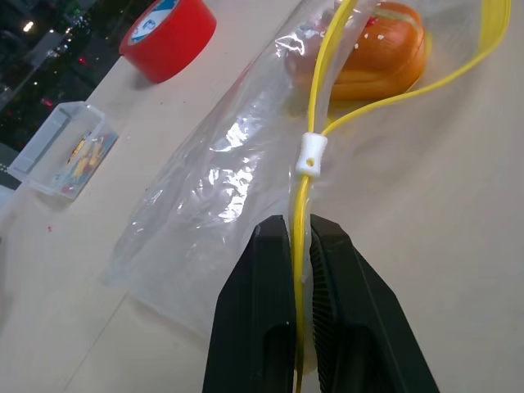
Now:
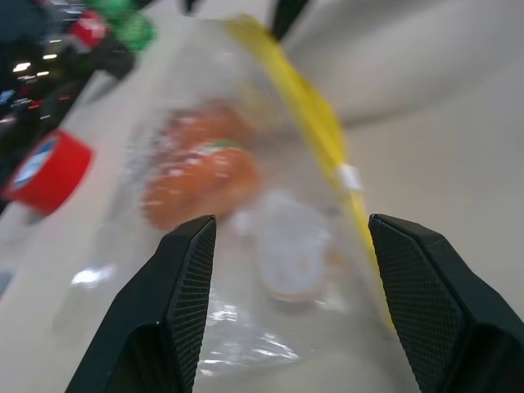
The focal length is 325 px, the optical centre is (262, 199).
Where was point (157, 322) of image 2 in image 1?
on the gripper
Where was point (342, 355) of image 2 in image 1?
out of view
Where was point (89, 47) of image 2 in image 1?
out of view
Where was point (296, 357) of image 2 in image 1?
out of view
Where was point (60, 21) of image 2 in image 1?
out of view
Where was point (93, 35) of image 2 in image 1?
out of view
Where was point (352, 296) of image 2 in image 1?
out of view
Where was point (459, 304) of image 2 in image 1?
on the gripper
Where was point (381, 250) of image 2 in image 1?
on the gripper
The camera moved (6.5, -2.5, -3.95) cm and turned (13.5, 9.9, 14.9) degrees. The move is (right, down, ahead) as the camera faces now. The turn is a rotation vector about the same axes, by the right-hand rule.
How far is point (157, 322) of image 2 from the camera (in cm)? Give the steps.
Match in image 1: it moves with the camera, so can't triangulate
Estimated depth ≈ 5.7 cm
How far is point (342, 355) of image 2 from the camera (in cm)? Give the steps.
Match in image 1: out of view, so can't triangulate
Estimated depth ≈ 11.7 cm
